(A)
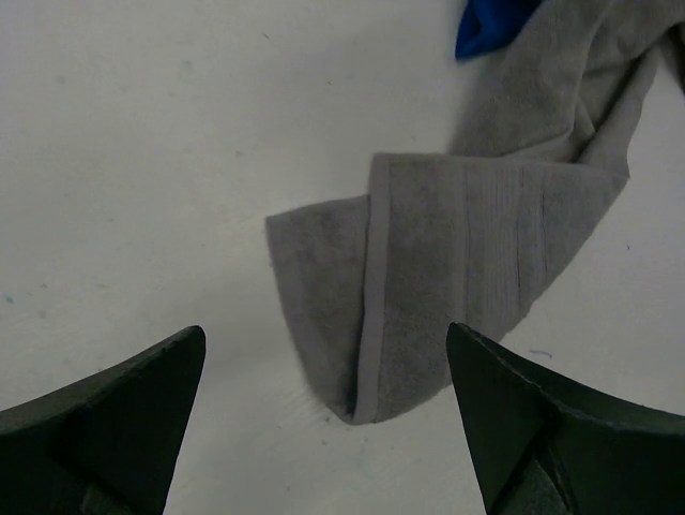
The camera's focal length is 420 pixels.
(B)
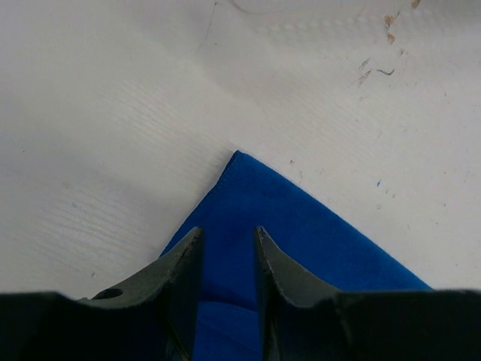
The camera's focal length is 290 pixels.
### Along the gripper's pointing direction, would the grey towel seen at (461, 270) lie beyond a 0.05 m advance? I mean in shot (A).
Yes.

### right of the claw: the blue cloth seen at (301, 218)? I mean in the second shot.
Yes.

